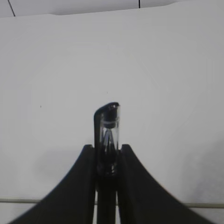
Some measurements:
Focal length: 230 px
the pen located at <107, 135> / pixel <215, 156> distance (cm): 23.3
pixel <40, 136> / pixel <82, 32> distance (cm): 34.6
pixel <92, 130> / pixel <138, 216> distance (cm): 28.8
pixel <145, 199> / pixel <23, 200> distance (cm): 25.4
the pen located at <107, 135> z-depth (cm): 10.5
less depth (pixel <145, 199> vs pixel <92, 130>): pixel <145, 199>
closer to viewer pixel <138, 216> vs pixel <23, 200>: pixel <138, 216>
